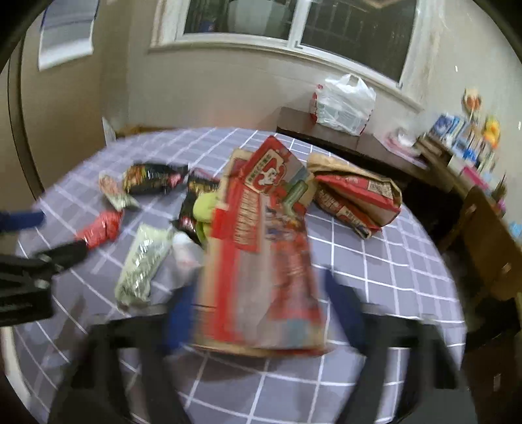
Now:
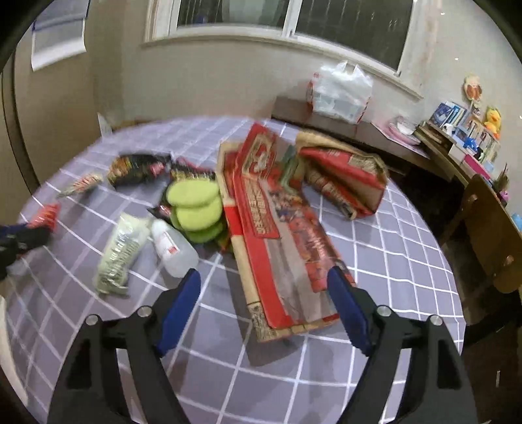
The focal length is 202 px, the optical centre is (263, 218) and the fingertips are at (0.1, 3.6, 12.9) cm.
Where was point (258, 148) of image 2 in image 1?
[267, 162]
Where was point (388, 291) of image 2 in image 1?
[395, 301]
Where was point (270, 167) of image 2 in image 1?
[277, 183]
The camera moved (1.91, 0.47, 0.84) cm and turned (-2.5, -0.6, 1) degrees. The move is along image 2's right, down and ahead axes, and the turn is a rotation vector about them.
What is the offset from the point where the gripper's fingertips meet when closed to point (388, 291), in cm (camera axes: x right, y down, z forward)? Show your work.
Same point in image 1: (395, 301)
Lens distortion: too large to triangulate
Depth ≈ 14.6 cm
Right of the camera ≈ 11.1 cm
Down from the camera ≈ 6.5 cm
From the fingertips = (right, down, depth) - fingertips = (11.1, 6.5, 14.6) - (0.1, 3.6, 12.9) = (11.0, 2.9, 1.7) cm
Would the fingertips close on that exact spot? no
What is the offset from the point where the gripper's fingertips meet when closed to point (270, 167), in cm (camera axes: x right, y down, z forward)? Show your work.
Same point in image 1: (277, 183)
Lens distortion: small
Corrected for the turn = (277, 183) rotated by (2.5, 0.6, -1) degrees = (279, 174)
Shift in x = 279 - 270 = 9 px, too small to triangulate
Depth ≈ 18.0 cm
Right of the camera ≈ 0.7 cm
Down from the camera ≈ -4.7 cm
From the fingertips = (right, down, depth) - fingertips = (0.7, -4.7, 18.0) - (0.1, 3.6, 12.9) = (0.6, -8.3, 5.1) cm
Would the fingertips close on that exact spot? no
